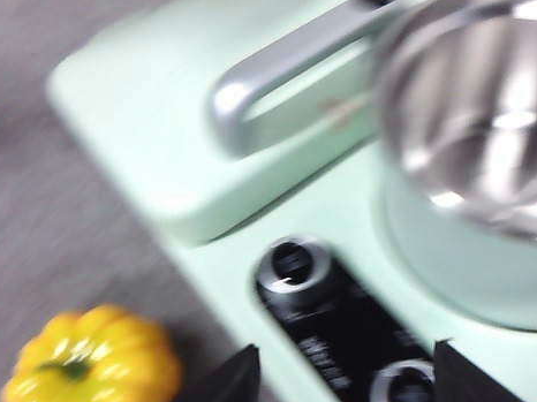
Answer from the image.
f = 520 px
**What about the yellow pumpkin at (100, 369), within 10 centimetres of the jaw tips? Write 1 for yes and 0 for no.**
0

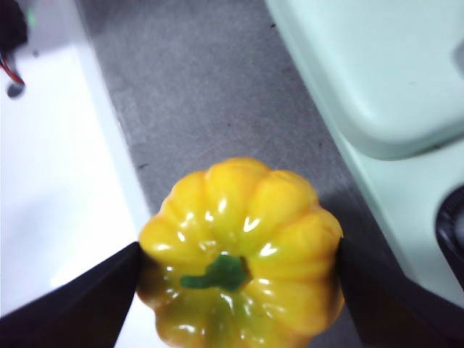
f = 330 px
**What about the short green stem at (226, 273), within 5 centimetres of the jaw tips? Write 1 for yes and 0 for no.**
1

